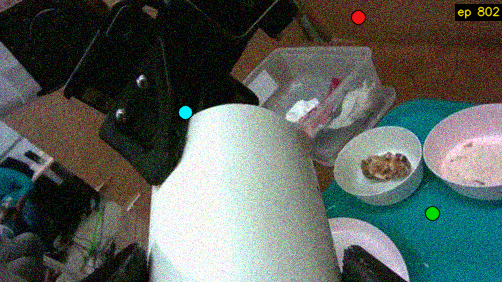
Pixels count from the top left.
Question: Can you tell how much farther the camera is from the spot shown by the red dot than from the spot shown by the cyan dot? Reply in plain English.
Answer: Along the optical axis, the spot shown by the red dot is offset behind the spot shown by the cyan dot by 0.581 meters.

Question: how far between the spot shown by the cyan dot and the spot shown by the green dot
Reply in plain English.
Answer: The Euclidean distance from the spot shown by the cyan dot to the spot shown by the green dot measures 0.364 meters.

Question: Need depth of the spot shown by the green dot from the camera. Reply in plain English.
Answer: The estimated depth of the spot shown by the green dot from the camera is 0.374 meters.

